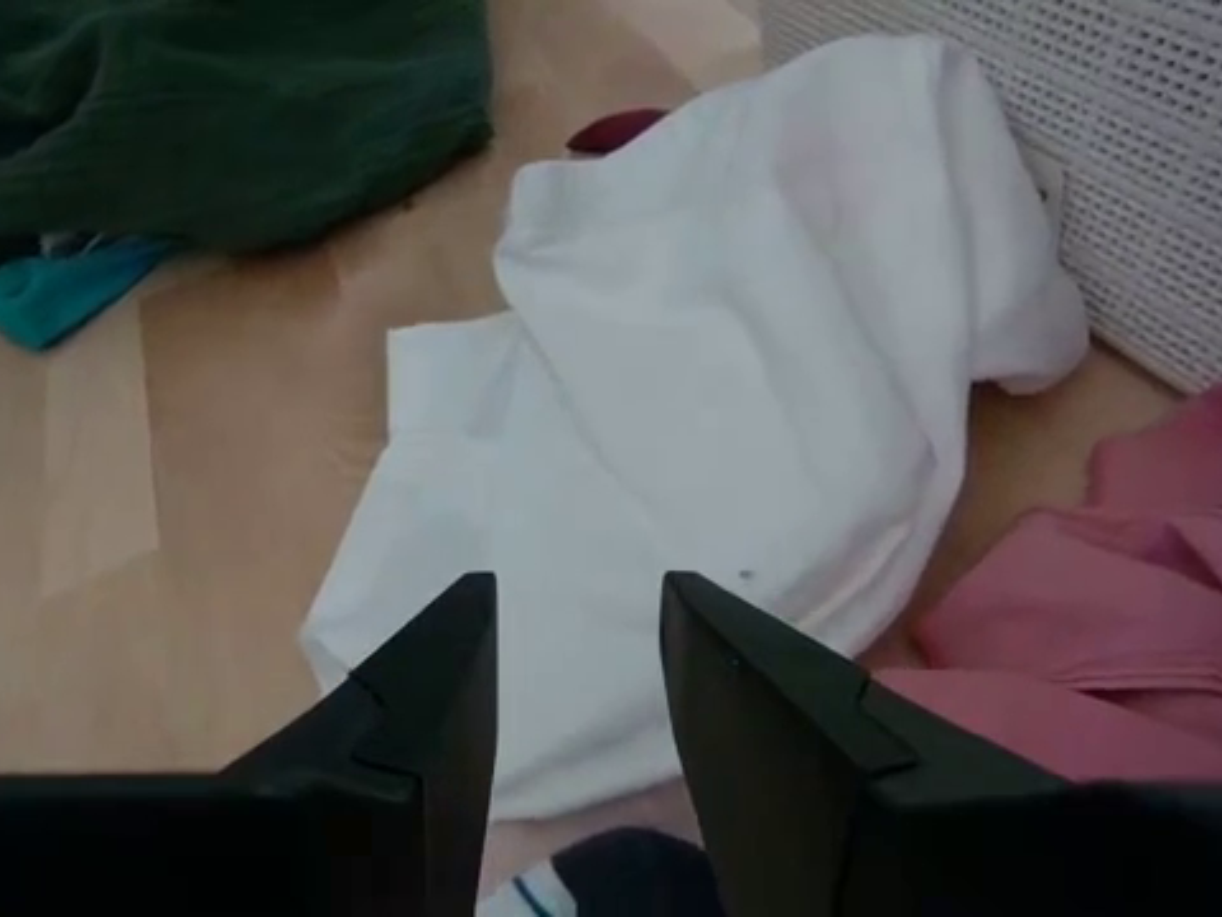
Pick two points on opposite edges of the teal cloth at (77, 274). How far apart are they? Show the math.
Physical size ≈ 4.2 cm
Endpoints: (50, 235), (103, 310)
Size in pixels = √((103 − 50)² + (310 − 235)²) = 92 px
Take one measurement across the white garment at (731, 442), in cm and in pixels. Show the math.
Physical size ≈ 14.2 cm
Endpoints: (497, 252), (912, 589)
Size in pixels = √((912 − 497)² + (589 − 252)²) = 535 px
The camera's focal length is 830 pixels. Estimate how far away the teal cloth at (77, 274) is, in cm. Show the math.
Distance from the camera = focal length × physical size / size in pixels = 830 × 4.2 / 92 = 37.9 cm
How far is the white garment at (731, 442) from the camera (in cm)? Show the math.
Distance from the camera = focal length × physical size / size in pixels = 830 × 14.2 / 535 = 22.0 cm
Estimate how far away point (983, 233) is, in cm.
20.9
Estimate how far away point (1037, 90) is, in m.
0.219
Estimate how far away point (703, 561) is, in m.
0.194
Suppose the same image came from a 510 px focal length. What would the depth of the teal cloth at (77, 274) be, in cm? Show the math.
Distance from the camera = focal length × physical size / size in pixels = 510 × 4.2 / 92 = 23.3 cm
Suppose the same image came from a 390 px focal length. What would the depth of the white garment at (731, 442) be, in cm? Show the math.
Distance from the camera = focal length × physical size / size in pixels = 390 × 14.2 / 535 = 10.4 cm
